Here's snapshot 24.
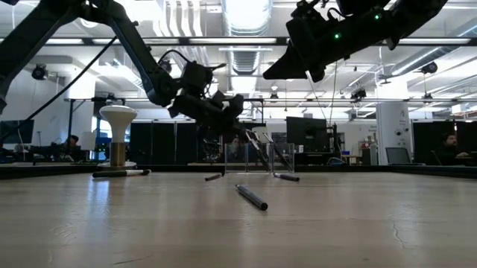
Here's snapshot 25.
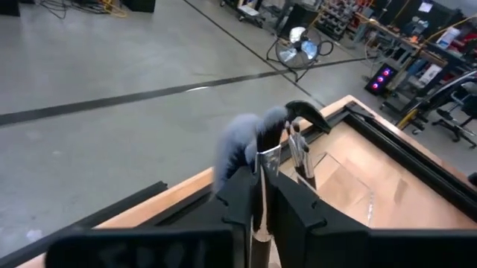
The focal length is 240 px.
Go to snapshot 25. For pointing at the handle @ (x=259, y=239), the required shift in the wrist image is down.
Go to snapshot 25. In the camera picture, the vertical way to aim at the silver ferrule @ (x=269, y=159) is up.
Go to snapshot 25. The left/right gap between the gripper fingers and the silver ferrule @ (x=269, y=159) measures 2 mm right.
